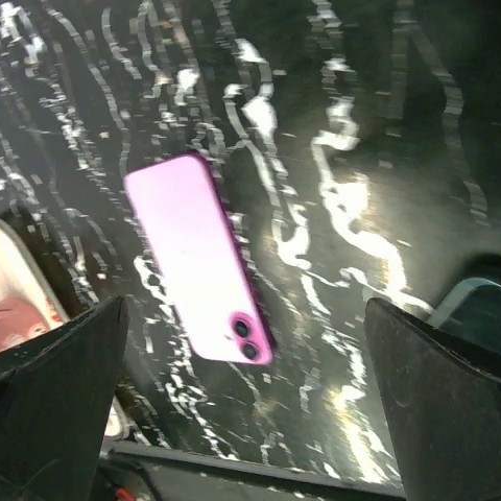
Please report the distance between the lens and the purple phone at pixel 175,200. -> 10.0 inches
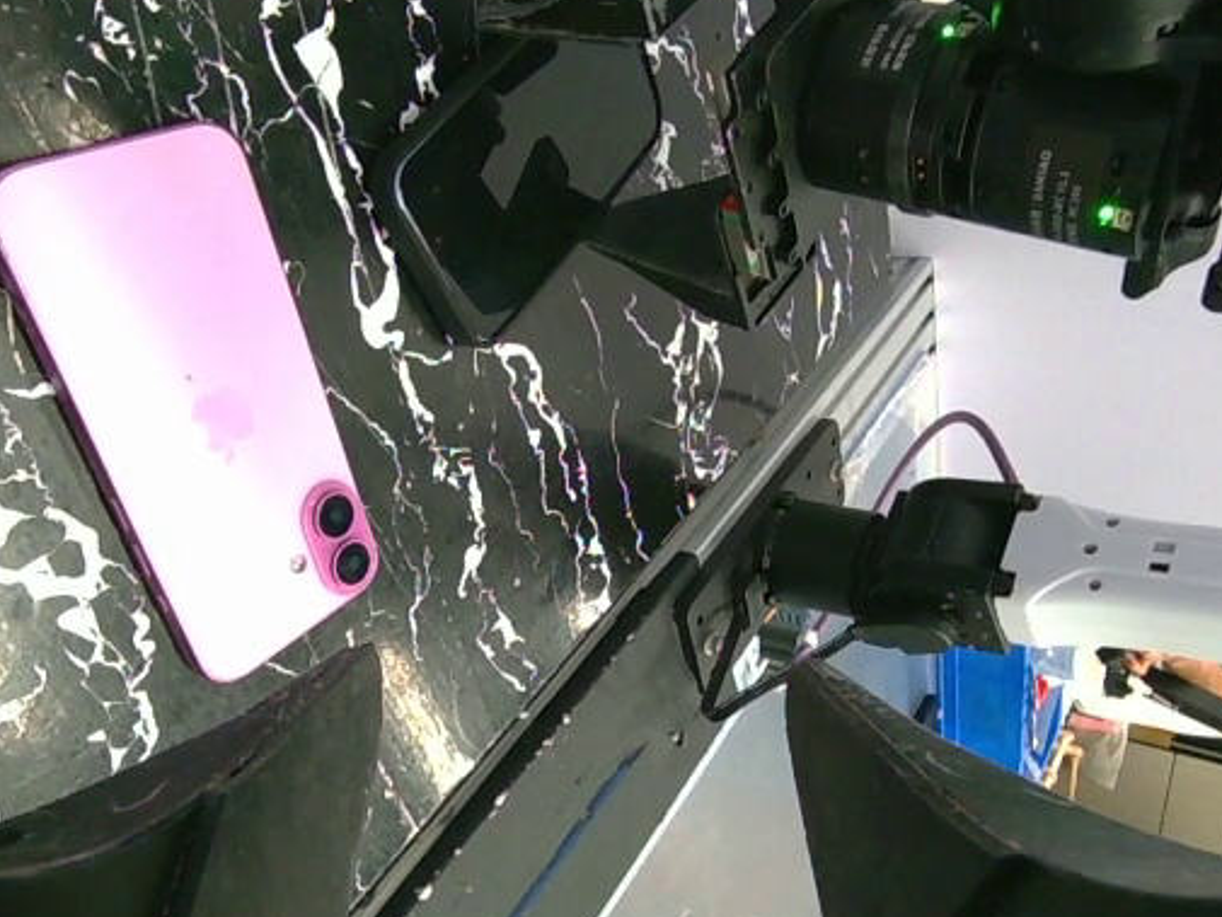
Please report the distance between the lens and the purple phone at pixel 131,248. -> 9.2 inches
